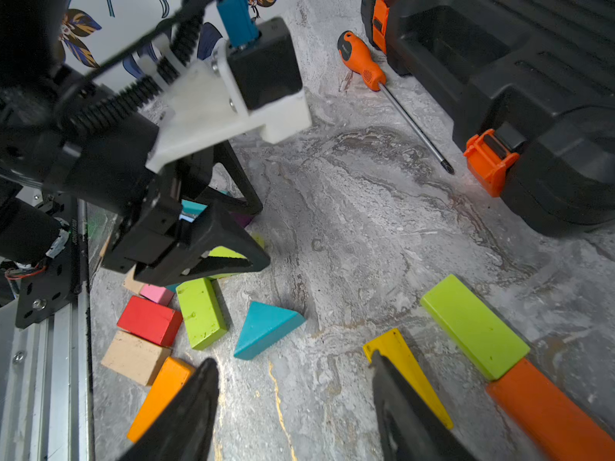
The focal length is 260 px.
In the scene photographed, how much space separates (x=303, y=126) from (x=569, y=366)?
22.2cm

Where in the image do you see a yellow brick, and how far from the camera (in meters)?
(406,359), 0.181 meters

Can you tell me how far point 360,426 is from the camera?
181 mm

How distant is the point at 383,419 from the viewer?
86 mm

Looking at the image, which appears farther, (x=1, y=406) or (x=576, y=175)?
(x=1, y=406)

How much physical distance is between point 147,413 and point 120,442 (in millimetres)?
38

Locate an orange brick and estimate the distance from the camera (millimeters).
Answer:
(554, 415), 155 millimeters

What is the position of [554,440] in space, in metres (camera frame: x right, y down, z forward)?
(0.136, 0.108, 0.151)

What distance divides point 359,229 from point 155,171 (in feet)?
0.582

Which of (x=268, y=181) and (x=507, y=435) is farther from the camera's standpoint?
(x=268, y=181)

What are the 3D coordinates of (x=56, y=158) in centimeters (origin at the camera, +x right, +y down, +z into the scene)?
(-13.0, -3.5, 12.8)

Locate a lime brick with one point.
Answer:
[474,326]

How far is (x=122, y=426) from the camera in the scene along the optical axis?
0.700ft

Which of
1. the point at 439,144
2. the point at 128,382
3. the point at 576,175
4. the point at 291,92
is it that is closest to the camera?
the point at 291,92

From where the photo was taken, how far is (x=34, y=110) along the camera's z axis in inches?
4.53

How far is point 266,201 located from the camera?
0.293 metres

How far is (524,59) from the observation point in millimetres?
204

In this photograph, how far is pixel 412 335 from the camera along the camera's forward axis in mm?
200

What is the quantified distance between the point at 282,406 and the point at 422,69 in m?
0.324

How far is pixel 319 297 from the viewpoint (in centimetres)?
22.9
